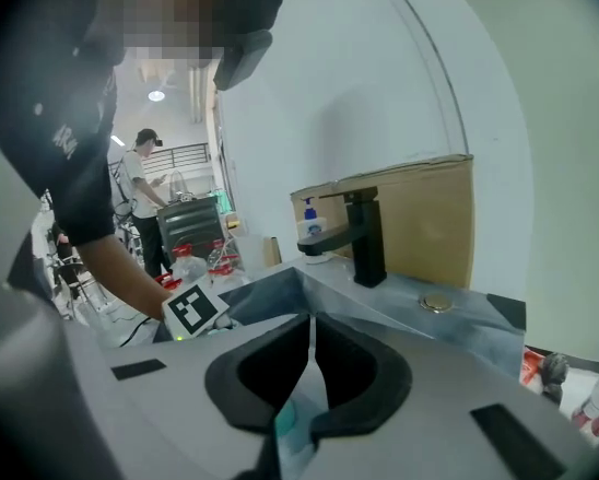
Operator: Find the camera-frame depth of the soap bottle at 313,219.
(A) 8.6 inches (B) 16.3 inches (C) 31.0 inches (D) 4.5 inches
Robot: (B)
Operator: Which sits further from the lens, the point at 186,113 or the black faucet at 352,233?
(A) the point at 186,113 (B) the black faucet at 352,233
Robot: (A)
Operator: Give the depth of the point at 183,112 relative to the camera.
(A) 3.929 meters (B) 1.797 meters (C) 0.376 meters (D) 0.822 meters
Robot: (A)
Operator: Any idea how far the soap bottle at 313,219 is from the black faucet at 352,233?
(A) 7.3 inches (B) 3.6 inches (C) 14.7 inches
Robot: (A)
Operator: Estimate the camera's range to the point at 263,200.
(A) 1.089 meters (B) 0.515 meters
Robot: (A)
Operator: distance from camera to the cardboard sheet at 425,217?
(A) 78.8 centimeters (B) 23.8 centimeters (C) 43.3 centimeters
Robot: (B)
